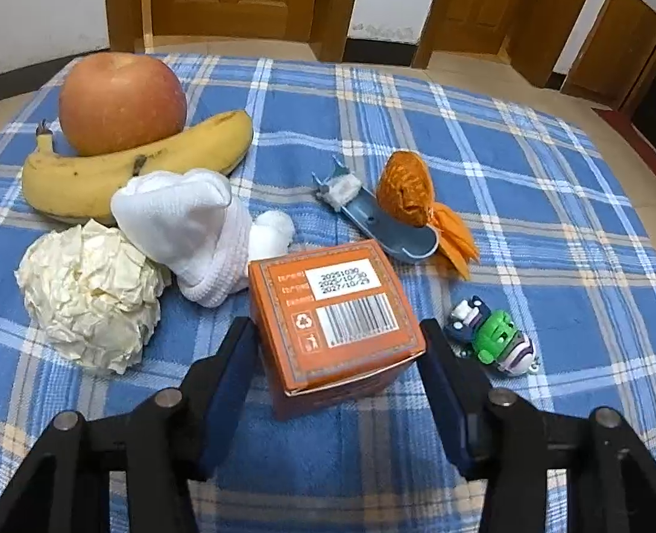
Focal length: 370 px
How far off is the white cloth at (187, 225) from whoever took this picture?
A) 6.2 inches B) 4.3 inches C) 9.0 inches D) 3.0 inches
B
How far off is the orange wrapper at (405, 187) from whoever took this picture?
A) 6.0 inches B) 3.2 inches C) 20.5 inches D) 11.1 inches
A
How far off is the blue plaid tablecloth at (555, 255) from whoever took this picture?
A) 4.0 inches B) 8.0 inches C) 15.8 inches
B
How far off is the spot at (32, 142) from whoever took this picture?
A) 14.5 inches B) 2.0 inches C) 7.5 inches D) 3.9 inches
C
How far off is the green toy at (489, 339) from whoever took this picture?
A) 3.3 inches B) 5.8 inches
B
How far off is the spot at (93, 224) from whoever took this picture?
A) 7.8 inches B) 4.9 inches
B
